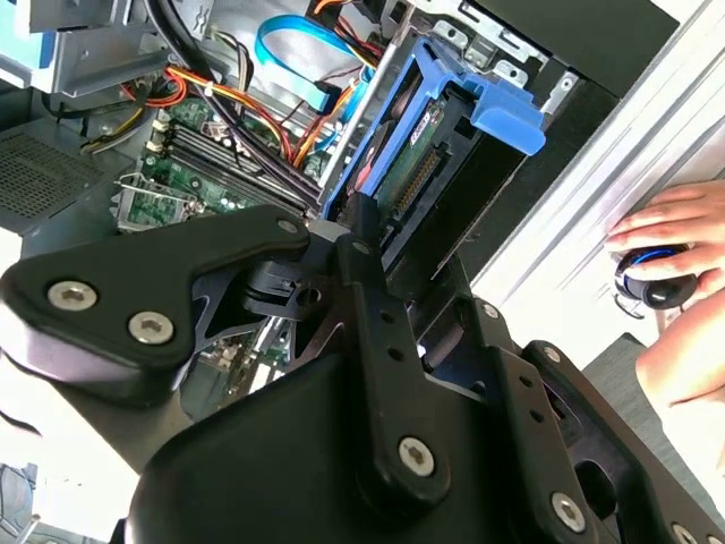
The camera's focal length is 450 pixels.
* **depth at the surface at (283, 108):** 39 centimetres.
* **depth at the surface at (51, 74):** 23 centimetres.
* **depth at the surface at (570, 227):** 43 centimetres.
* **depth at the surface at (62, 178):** 35 centimetres.
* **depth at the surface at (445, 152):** 12 centimetres.
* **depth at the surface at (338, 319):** 10 centimetres.
